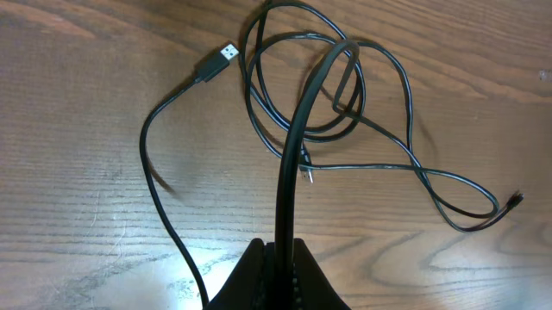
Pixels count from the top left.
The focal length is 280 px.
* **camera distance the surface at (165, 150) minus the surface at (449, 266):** -5.7 in
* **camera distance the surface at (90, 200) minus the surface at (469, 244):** -6.6 in
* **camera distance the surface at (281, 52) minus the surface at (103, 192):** 1.4 in
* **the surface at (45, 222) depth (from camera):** 8.6 in
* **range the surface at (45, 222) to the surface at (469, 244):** 19.5 in
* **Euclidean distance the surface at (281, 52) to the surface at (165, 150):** 5.5 in
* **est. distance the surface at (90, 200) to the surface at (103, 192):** 0.4 in
